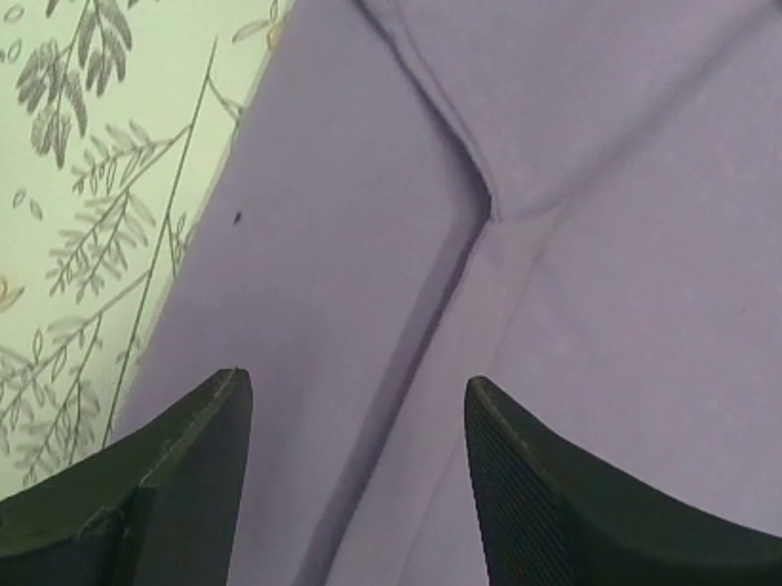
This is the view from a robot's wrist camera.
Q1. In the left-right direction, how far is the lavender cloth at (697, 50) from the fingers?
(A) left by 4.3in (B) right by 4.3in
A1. B

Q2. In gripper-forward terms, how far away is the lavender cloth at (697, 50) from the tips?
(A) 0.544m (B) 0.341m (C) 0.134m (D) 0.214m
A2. C

